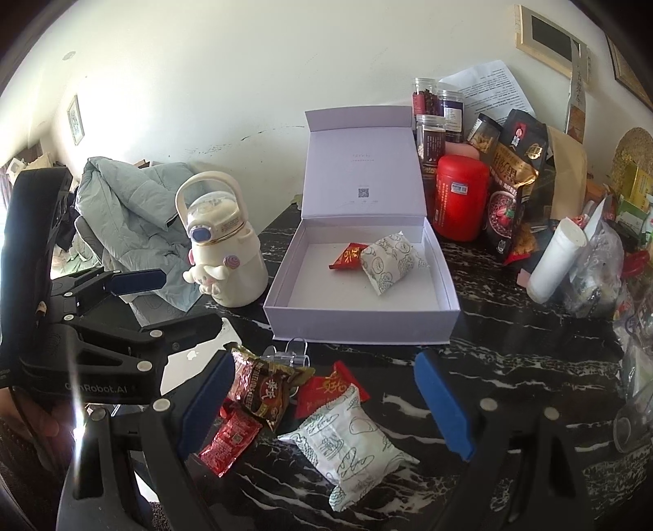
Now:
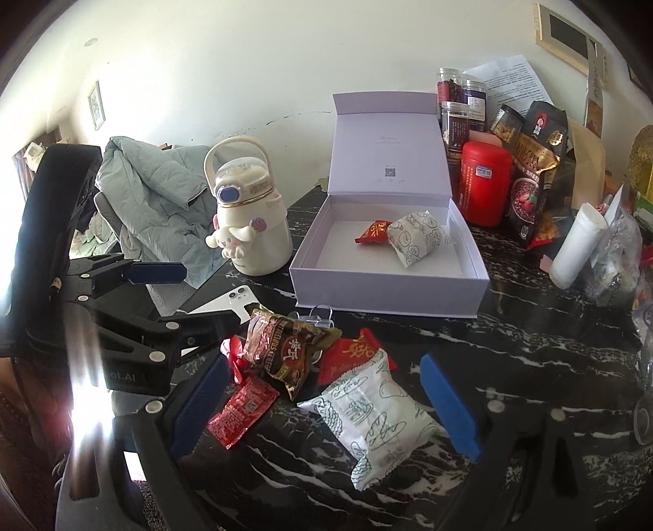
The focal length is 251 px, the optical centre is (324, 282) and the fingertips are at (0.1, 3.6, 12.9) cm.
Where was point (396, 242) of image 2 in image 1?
[369, 268]
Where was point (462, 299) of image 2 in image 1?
[433, 327]
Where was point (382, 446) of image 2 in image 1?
[352, 477]
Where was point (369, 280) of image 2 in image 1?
[340, 316]
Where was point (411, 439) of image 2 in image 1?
[379, 470]
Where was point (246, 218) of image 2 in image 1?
[219, 256]
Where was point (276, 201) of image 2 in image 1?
[248, 237]
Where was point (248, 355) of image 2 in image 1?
[230, 394]
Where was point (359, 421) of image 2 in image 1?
[331, 456]
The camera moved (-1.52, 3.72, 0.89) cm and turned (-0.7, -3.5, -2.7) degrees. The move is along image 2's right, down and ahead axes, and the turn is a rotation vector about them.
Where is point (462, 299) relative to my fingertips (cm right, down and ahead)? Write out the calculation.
Same point in image 1: (433, 327)
Lens distortion: too large to triangulate
Depth by eye ≈ 25.0 cm
Right of the camera ≈ 15.4 cm
Down from the camera ≈ 1.9 cm
Offset = (right, down, depth) - fingertips = (15.4, 1.9, 25.0) - (0.1, 3.6, 12.9) = (15.3, -1.7, 12.1) cm
Between the fingers? no
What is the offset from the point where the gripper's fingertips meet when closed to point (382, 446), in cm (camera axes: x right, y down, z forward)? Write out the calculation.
Same point in image 1: (352, 477)
Lens distortion: too large to triangulate
Depth by eye ≈ 13.9 cm
Right of the camera ≈ 3.9 cm
Down from the camera ≈ 11.0 cm
Offset = (right, down, depth) - fingertips = (3.9, 11.0, 13.9) - (0.1, 3.6, 12.9) = (3.8, 7.4, 1.0) cm
Between the fingers? no
